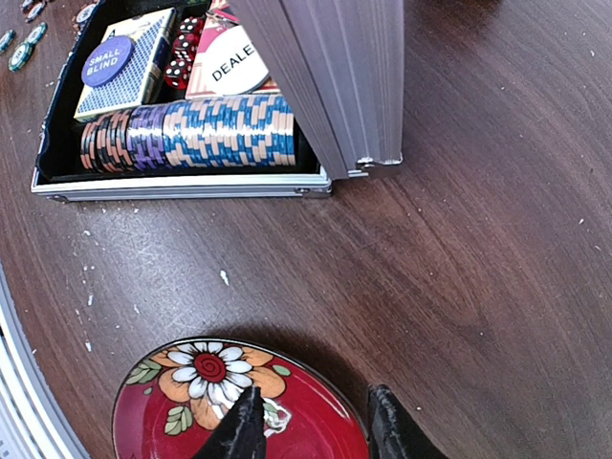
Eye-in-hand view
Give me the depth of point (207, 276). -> 180 mm
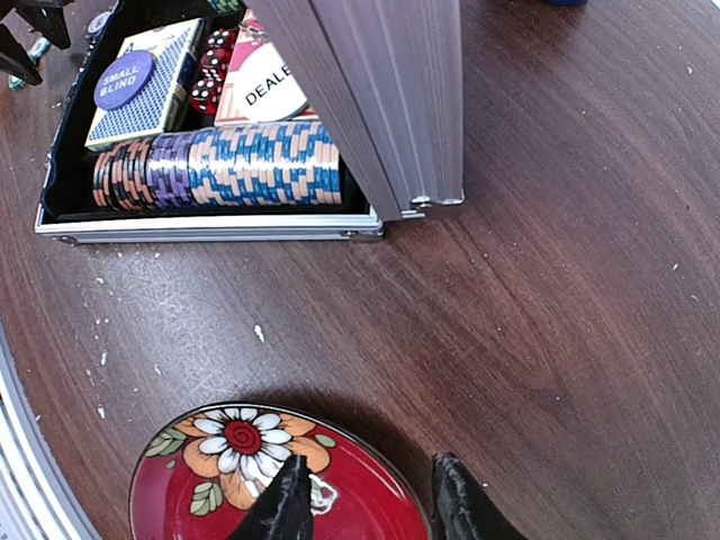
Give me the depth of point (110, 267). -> 194 mm
